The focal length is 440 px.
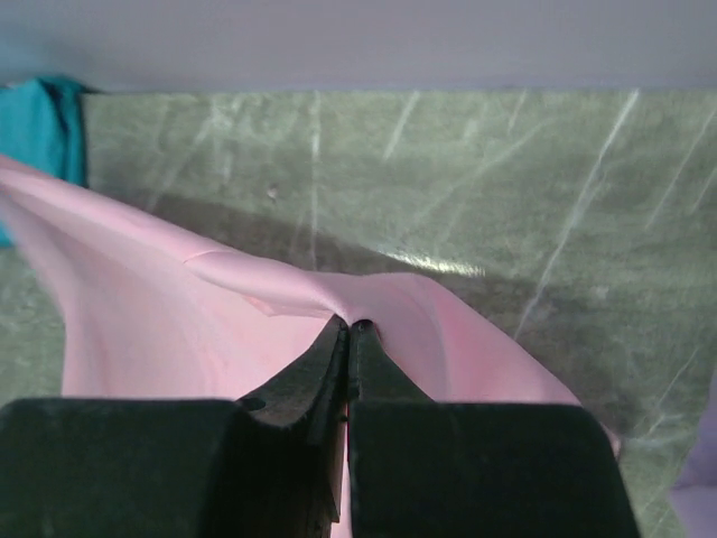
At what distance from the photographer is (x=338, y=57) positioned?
0.32m

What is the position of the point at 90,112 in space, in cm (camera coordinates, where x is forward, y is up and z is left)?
(51.9, 18.3, 32.9)

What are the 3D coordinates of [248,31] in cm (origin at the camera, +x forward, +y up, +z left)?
(30.7, 16.5, 8.4)

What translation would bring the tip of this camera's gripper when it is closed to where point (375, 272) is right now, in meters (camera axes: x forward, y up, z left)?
(0.206, 0.014, -0.012)

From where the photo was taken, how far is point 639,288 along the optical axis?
277mm

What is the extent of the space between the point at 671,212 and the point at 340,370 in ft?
0.88

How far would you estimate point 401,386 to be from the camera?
8.4 cm

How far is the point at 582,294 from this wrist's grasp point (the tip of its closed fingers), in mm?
205

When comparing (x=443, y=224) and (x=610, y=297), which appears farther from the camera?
(x=443, y=224)

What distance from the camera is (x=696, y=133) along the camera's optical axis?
26.6 cm

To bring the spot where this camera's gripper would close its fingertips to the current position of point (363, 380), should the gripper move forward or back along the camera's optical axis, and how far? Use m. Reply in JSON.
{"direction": "back", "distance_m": 0.063}

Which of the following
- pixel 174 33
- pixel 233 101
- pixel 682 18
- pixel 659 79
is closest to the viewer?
pixel 682 18

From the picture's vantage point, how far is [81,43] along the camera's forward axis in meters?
0.39

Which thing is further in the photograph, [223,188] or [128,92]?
[128,92]

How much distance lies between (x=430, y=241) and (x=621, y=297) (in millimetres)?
133

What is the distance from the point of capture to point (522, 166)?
309 mm

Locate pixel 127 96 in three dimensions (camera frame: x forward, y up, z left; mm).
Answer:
(492, 191, 271)

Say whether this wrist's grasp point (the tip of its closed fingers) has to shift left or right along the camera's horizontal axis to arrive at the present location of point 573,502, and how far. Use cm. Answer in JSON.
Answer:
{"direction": "right", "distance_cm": 1.9}

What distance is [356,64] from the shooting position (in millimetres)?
326

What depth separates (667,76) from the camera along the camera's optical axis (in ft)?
0.87

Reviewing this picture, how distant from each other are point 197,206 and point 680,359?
41.8cm

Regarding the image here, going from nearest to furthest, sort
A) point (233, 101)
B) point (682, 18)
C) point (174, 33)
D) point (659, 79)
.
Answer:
1. point (682, 18)
2. point (659, 79)
3. point (174, 33)
4. point (233, 101)

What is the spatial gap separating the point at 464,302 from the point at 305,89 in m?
0.23

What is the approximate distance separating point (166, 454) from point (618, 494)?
0.03 m

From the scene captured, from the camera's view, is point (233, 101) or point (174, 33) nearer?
point (174, 33)

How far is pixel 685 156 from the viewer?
26.8 cm

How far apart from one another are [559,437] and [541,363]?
0.961 feet
